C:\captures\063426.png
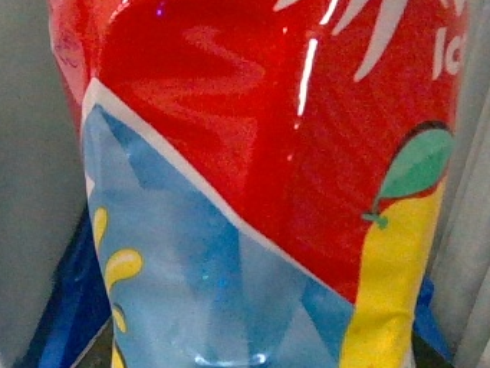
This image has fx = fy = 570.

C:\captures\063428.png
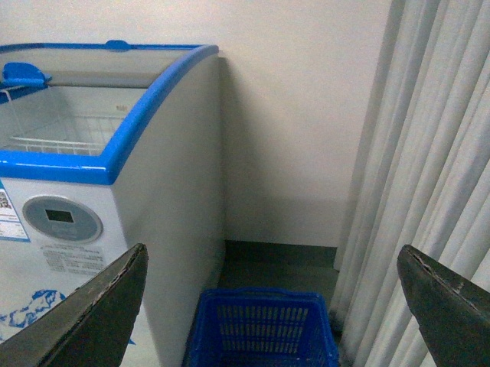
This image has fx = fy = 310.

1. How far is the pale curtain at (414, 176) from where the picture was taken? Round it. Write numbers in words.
Forty-nine centimetres
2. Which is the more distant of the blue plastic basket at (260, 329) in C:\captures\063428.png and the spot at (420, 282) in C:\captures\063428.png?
The blue plastic basket at (260, 329) in C:\captures\063428.png
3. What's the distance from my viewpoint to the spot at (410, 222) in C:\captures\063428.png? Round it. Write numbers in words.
Fifty-one centimetres
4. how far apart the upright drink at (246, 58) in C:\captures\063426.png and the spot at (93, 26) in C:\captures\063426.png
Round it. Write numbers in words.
Two centimetres
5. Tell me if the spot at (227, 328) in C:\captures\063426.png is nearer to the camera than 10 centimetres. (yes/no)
Yes
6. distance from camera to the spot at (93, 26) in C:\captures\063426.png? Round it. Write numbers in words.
Six centimetres
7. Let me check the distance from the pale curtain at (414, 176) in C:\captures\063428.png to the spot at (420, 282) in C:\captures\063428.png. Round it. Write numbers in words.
Forty-six centimetres
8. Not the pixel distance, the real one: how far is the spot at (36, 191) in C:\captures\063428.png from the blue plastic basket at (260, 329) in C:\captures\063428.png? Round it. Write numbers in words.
Sixty-nine centimetres
